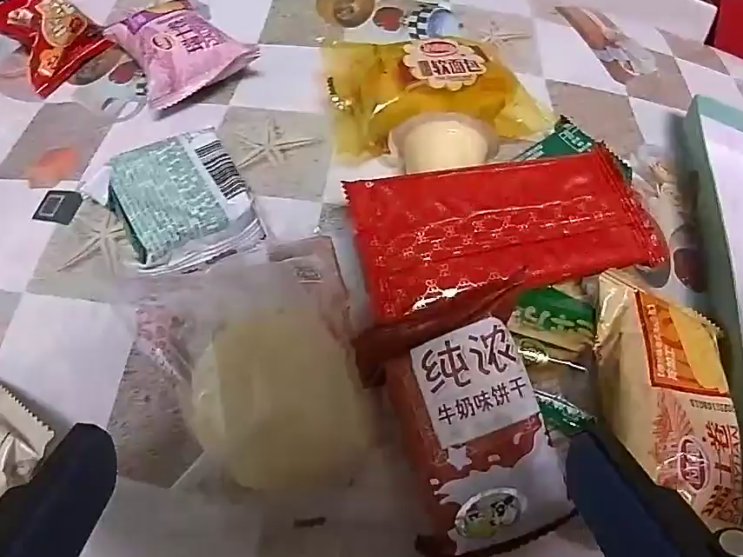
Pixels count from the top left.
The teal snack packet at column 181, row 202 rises 0.03 m from the table.
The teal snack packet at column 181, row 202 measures 0.05 m across.
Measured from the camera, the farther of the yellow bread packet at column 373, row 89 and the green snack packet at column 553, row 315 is the yellow bread packet.
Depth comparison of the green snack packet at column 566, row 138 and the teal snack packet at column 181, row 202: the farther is the green snack packet.
